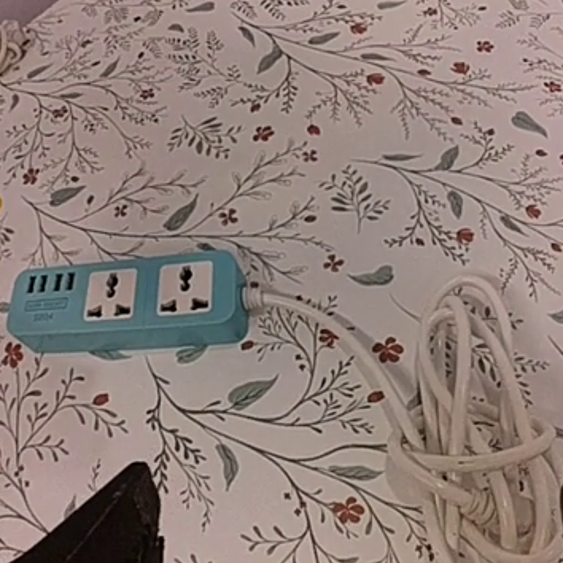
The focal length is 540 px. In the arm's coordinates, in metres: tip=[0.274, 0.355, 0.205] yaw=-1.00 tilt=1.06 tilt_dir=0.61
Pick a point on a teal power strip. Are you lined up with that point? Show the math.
Teal power strip: pixel (177, 301)
Spot straight below the gripper: (384, 533)
Error right in the image ≈ -0.114 m
Error up in the image ≈ 0.126 m
Image right, in the arm's axes = (cos(yaw), sin(yaw)) = (cos(-1.00), sin(-1.00)) = (0.540, -0.841)
Image up, in the arm's axes = (-sin(yaw), cos(yaw)) = (0.841, 0.540)
Move = error right × image right + error up × image up = -0.114 × (0.540, -0.841) + 0.126 × (0.841, 0.540) = (0.044, 0.164) m
New position = tip + move = (0.274, 0.355) + (0.044, 0.164) = (0.318, 0.519) m
Length of the move = √(0.044² + 0.164²) = 0.170 m
Lined up (within 0.02 m)? 0.170 ≥ 0.02, so no
